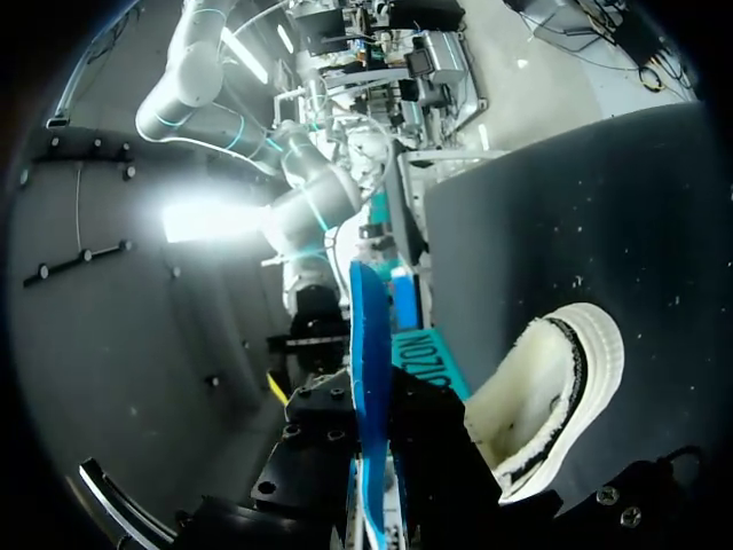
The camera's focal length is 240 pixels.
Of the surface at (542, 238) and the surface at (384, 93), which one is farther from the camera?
It would be the surface at (384, 93).

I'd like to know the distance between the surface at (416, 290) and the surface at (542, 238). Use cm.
Somewhere around 134.1 cm.

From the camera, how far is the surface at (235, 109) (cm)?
About 38.7 cm from the camera.

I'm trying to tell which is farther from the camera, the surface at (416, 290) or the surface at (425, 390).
It would be the surface at (416, 290).

